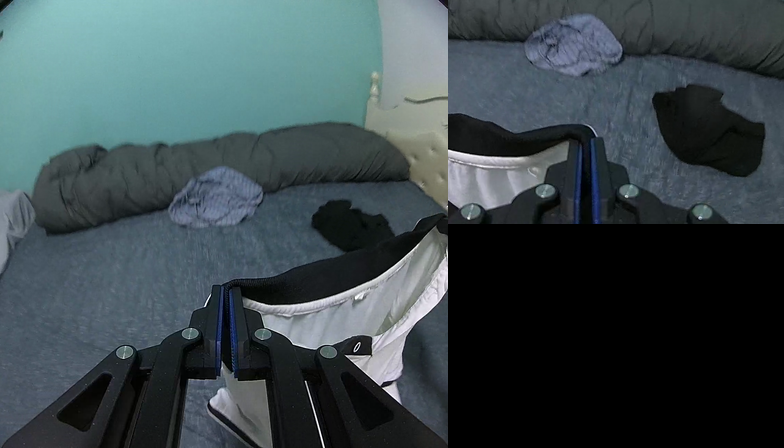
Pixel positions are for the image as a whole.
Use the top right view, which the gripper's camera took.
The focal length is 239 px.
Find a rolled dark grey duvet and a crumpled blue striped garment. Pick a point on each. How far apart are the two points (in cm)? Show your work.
Rolled dark grey duvet: pixel (624, 27), depth: about 74.6 cm
Crumpled blue striped garment: pixel (574, 47), depth: about 74.0 cm
Offset across the image: about 17.4 cm
Depth offset = 74.6 - 74.0 = 0.6 cm
Distance = sqrt(offset across the image^2 + depth offset^2) = sqrt(17.4^2 + 0.6^2) = 17.4 cm
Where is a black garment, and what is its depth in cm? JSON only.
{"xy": [710, 132], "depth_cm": 45.1}
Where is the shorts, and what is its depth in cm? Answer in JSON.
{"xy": [462, 171], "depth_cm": 13.1}
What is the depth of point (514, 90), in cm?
65.8
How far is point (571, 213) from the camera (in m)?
0.07
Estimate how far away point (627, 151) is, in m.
0.51
